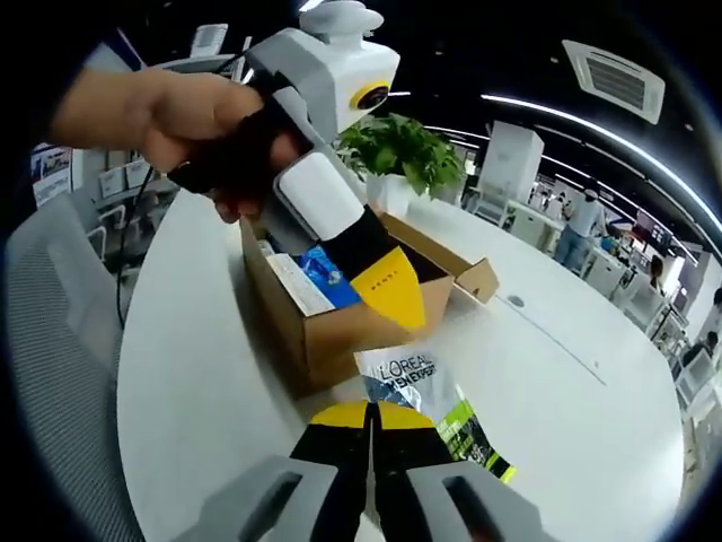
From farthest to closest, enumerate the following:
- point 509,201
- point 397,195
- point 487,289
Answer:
point 509,201 → point 397,195 → point 487,289

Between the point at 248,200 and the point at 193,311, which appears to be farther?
the point at 193,311

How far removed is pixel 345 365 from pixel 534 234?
10.372 ft

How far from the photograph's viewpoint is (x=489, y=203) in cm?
285.8

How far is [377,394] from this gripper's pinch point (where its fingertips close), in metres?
0.01

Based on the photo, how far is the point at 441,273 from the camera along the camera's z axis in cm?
23.4

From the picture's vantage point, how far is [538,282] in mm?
503

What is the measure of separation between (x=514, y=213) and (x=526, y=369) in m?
3.10

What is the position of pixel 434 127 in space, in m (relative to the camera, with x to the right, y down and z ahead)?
(1.577, -4.107, 4.834)

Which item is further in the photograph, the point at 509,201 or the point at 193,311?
the point at 509,201

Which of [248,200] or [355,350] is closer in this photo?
[248,200]

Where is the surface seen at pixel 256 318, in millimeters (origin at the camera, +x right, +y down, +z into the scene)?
(-133, 33, 252)

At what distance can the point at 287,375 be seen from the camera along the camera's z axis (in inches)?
7.88

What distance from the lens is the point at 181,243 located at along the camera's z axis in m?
0.37

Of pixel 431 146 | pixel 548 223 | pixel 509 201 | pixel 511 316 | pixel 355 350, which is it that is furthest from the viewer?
pixel 509 201

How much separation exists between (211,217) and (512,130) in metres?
5.82

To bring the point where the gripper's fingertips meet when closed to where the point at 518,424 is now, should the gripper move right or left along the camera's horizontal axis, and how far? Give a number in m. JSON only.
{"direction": "right", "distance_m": 0.139}

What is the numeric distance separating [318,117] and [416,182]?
20.96 inches

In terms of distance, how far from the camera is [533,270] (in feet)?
1.88

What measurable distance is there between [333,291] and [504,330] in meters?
0.26

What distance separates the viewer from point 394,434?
0.07 m

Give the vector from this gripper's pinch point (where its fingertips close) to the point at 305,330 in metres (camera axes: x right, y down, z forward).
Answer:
(-0.053, -0.030, 0.016)

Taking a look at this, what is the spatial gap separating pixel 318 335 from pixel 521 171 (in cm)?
552.1

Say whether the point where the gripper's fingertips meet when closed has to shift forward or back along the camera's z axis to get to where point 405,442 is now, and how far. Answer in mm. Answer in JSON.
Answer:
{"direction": "back", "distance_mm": 58}

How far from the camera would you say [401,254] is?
100 millimetres

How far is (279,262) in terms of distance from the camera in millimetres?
238

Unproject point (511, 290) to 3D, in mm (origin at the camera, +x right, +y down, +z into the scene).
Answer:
(285, 1, 430)
